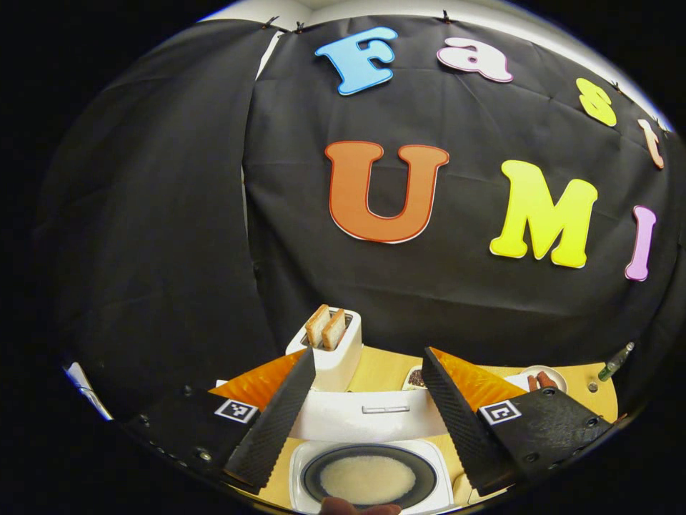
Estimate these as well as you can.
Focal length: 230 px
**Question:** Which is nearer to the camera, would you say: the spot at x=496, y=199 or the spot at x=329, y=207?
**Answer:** The spot at x=496, y=199 is closest.

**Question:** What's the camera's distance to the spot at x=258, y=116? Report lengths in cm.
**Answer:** The spot at x=258, y=116 sits about 54.0 centimeters away.

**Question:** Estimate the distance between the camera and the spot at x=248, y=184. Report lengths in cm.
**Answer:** Roughly 61.8 centimeters from the viewpoint.

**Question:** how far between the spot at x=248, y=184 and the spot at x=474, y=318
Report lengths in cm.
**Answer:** ~79.9 centimeters

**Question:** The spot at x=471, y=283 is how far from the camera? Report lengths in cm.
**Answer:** 52.8 centimeters.

